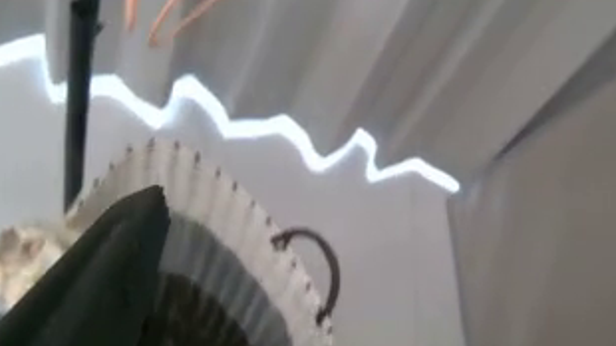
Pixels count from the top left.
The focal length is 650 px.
> How far away does the point at [148, 96] sit from the point where this was shot? (in cm)
147 centimeters
> Roughly how much farther back than the point at [376, 40] is the point at [221, 152]? (in cm)
24 centimeters
> Where along the depth axis is the point at [146, 50], counting from the camera? (in cm)
137 centimeters
> the depth at the point at [384, 305]? (in cm)
149 centimeters
